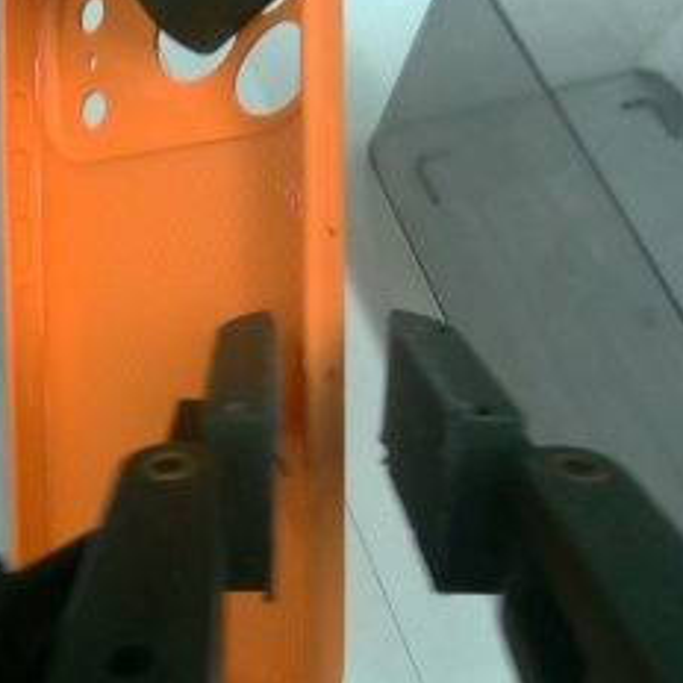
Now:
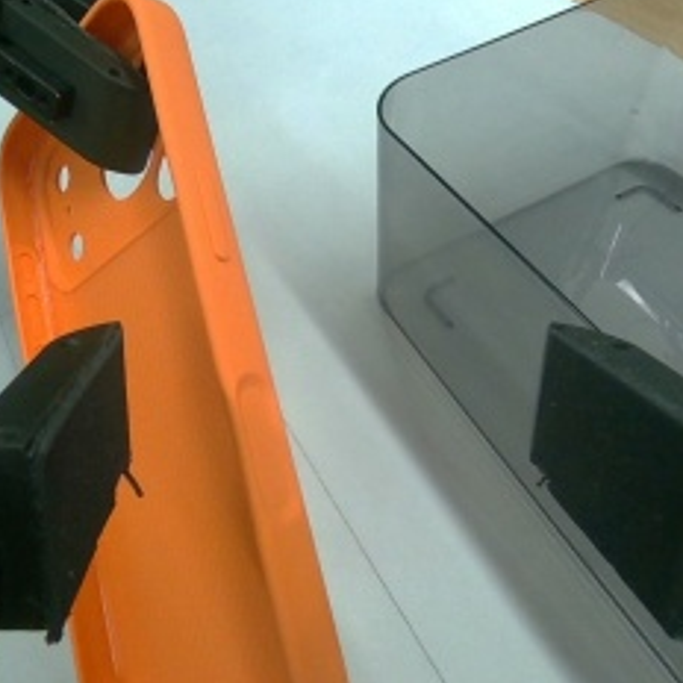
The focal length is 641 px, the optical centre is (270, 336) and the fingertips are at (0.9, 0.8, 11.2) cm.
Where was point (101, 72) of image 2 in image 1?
out of view
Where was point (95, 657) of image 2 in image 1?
[32, 482]
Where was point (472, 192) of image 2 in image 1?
[493, 62]
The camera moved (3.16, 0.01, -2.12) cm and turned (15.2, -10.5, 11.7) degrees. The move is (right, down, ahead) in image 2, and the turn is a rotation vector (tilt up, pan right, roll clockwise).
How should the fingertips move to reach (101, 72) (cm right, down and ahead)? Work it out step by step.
In image 1: out of view, so can't triangulate
Estimated depth ≈ 14.2 cm
Right of the camera = (x − centre x) × depth ÷ focal length = (101 − 270) × 14.2 ÷ 641 = -3.7 cm
Down from the camera = (y − centre y) × depth ÷ focal length = (72 − 336) × 14.2 ÷ 641 = -5.8 cm
Offset = (right, down, depth) − fingertips = (-3.7, -5.8, 14.2) − (0.9, 0.8, 11.2) = (-4.6, -6.6, 3.0) cm
Would closing now pinch that exact spot? no
